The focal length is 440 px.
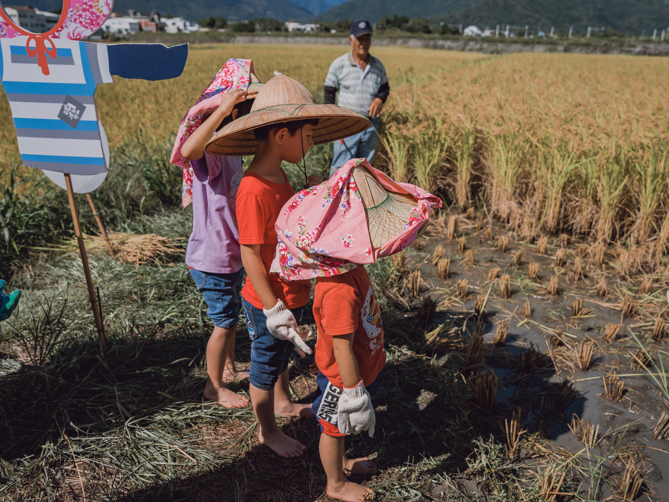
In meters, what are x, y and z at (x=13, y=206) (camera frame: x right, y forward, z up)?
(-2.74, 3.80, 0.38)

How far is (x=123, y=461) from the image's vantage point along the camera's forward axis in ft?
6.51

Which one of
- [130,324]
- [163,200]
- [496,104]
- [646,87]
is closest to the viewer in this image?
[130,324]

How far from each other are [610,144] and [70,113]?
430cm

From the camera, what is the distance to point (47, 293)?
10.7ft

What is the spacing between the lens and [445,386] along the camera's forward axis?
2396 millimetres

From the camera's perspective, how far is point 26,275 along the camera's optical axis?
3562 mm

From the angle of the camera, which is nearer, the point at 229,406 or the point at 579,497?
the point at 579,497

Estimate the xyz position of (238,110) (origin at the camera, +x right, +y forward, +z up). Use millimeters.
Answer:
(-410, 1877, 601)

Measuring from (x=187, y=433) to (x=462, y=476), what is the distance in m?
1.31

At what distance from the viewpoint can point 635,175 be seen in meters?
3.81

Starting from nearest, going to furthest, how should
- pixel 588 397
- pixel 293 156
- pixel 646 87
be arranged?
pixel 293 156, pixel 588 397, pixel 646 87

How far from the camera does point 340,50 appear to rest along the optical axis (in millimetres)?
30919

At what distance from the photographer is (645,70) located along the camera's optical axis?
12658mm

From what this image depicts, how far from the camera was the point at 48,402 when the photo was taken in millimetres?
2233

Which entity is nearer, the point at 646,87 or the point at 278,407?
the point at 278,407

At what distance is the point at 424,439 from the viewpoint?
2.09 meters

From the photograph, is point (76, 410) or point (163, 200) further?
point (163, 200)

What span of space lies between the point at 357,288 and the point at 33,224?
3711mm

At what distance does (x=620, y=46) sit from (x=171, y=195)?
39.8 m

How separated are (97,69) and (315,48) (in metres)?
35.2

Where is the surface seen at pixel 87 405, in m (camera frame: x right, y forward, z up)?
(-1.26, 2.28, -0.79)

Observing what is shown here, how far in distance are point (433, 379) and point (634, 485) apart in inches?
39.1
